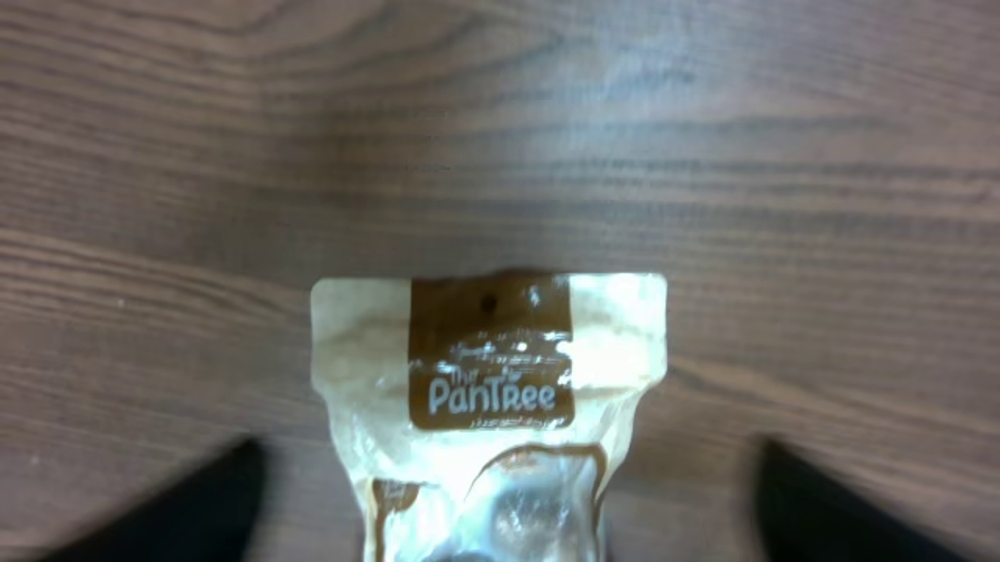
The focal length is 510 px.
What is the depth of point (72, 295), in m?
0.22
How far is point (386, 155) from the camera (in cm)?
20.7
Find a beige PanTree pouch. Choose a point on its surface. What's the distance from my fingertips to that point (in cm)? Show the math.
Where the fingertips would meet: at (496, 462), depth ≈ 9.5 cm
Beige PanTree pouch: at (485, 373), depth ≈ 21.2 cm
Ahead = object depth − fingertip depth = 21.2 − 9.5 = 11.7 cm
Right of the fingertips ≈ -0.6 cm
Down from the fingertips ≈ 0.4 cm
Distance = √(ahead² + right² + down²) = √(11.7² + (-0.6)² + 0.4²) = 11.7 cm
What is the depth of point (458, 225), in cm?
21.6
